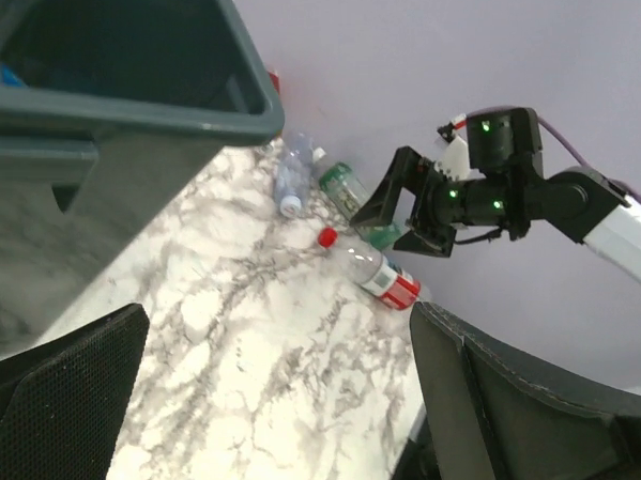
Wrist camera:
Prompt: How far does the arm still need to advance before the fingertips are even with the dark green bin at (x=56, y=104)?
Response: 4.6 centimetres

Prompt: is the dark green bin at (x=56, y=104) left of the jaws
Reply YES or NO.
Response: YES

